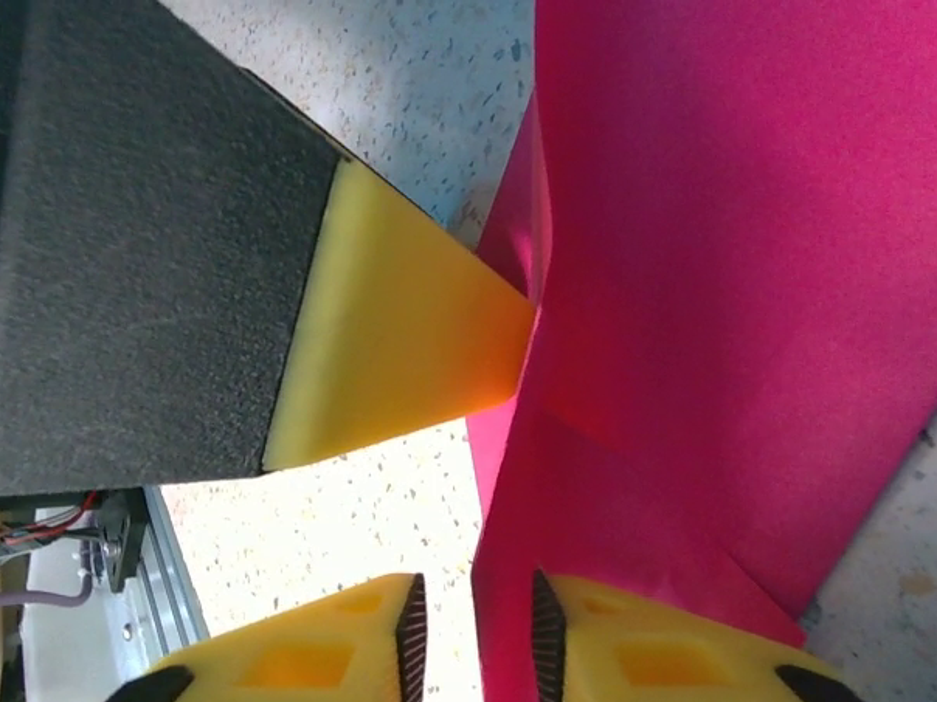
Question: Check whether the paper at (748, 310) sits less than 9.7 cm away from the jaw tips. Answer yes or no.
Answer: yes

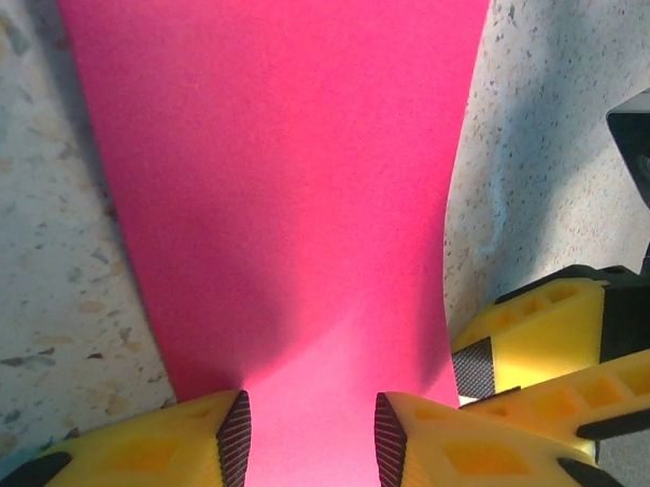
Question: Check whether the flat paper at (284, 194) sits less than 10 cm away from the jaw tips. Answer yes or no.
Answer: yes

